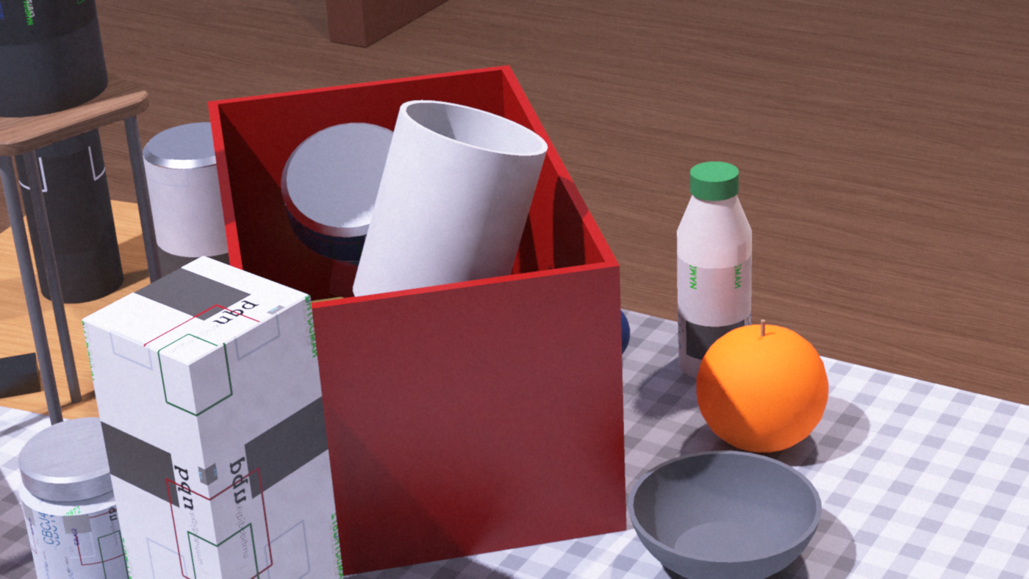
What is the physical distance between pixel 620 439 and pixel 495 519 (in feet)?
0.273

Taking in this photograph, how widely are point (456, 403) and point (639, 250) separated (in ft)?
5.890

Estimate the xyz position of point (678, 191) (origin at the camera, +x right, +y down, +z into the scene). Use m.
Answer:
(0.262, -0.156, 2.936)

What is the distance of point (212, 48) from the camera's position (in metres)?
3.614

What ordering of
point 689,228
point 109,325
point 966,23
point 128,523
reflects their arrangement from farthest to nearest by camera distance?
point 966,23, point 689,228, point 128,523, point 109,325

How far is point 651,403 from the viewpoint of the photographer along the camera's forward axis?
3.824ft

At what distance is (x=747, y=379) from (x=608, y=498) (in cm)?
11.1

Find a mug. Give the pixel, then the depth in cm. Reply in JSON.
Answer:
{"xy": [449, 199], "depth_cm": 97.8}

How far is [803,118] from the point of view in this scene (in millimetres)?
3166

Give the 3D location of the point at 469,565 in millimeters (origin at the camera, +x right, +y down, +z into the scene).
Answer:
(-25, 154, 1026)

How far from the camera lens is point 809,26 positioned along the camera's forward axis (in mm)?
3554

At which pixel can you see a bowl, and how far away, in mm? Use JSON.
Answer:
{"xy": [725, 514], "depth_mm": 1045}

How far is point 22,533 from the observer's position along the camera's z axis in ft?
3.527

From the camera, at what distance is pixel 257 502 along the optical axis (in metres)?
0.872

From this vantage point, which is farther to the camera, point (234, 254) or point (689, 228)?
point (689, 228)

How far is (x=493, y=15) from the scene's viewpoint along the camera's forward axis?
3.699 m

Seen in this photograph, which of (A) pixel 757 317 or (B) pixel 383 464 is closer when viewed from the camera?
(B) pixel 383 464

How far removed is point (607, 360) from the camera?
3.253 feet

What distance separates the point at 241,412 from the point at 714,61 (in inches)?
104.93
